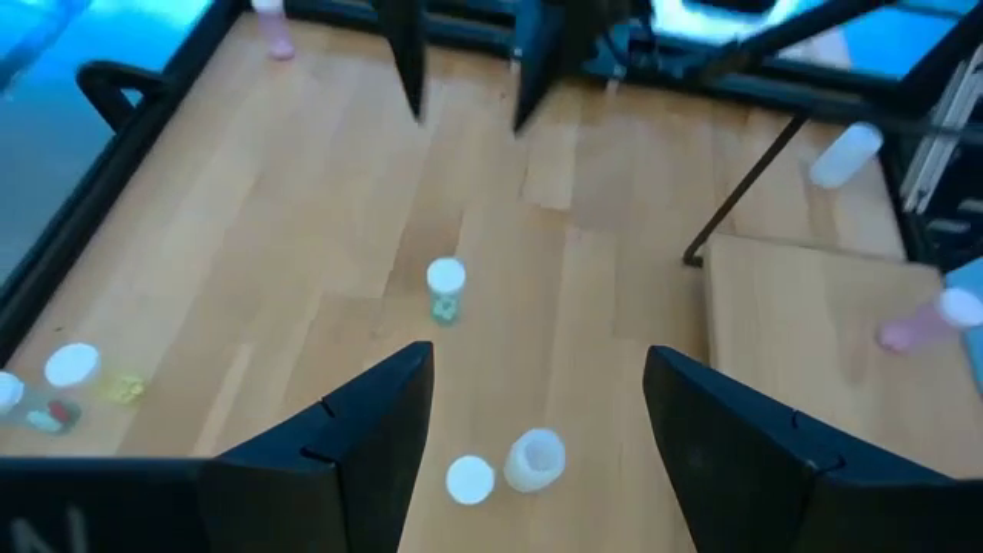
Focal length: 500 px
Moving a pointer rightward across the image, is the small pale bottle near [446, 271] reached after the pink bottle near [949, 314]?
no
If a vertical crop line were drawn between the pink bottle near [949, 314] and the small pale bottle near [446, 271], which side, right or left, should you keep to retain the small pale bottle near [446, 271]?
left
